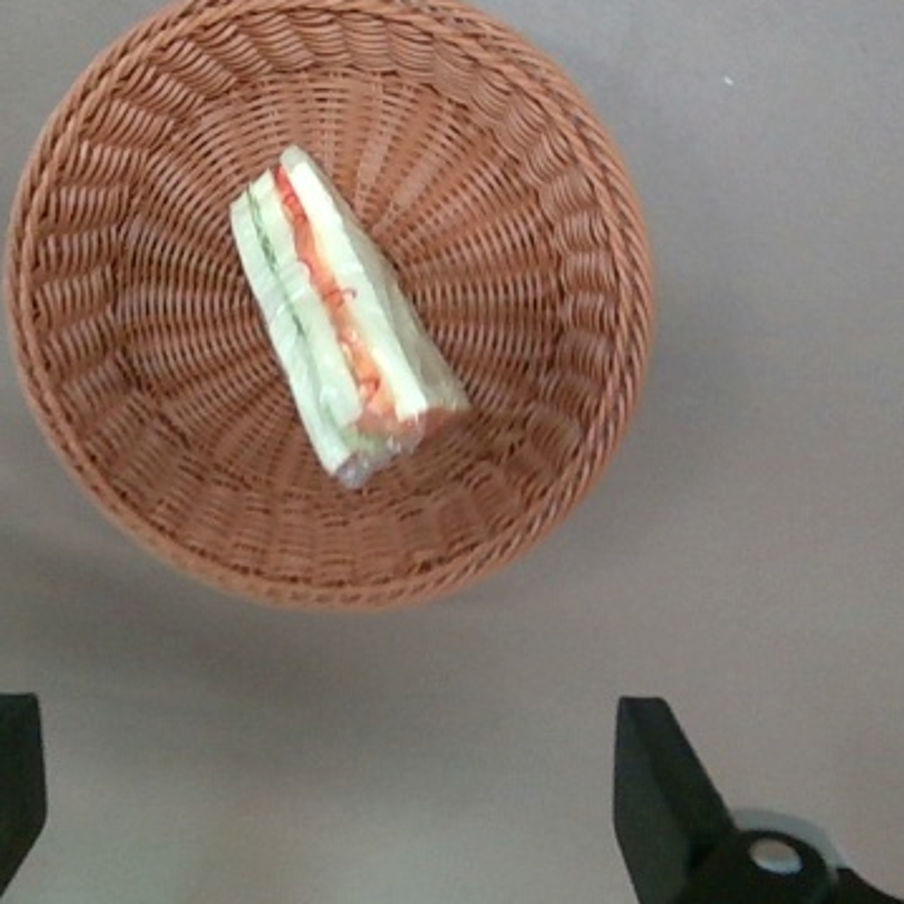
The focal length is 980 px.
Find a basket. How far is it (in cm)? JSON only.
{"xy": [101, 409], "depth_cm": 48.1}
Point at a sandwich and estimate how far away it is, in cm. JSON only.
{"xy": [343, 323], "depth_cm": 39.1}
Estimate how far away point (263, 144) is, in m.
0.457
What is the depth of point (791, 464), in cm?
50.7
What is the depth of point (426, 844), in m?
0.590
